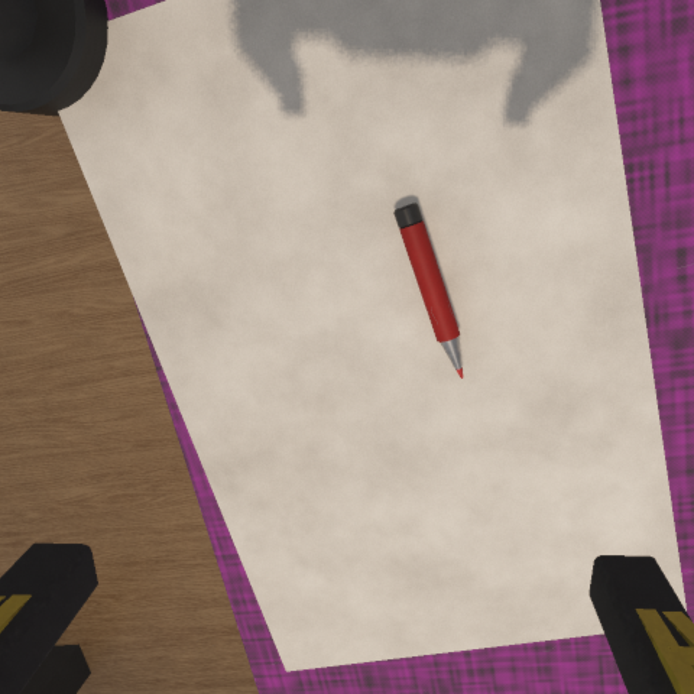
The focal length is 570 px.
Query: Is the marker at (430, 281) within 10 mm of the gripper's line of approach?
Result: no
Query: Compute the left/right, up/down and forward/back components of the move to point (553, 655), in the hand frame. Report lengths in millimeters.
Result: 105 to the right, 246 down, 209 forward
Query: Looking through the gripper camera, what's the vertical distance between the gripper's aim line and point (360, 207)? Report lengths in millimeters.
Result: 37 up
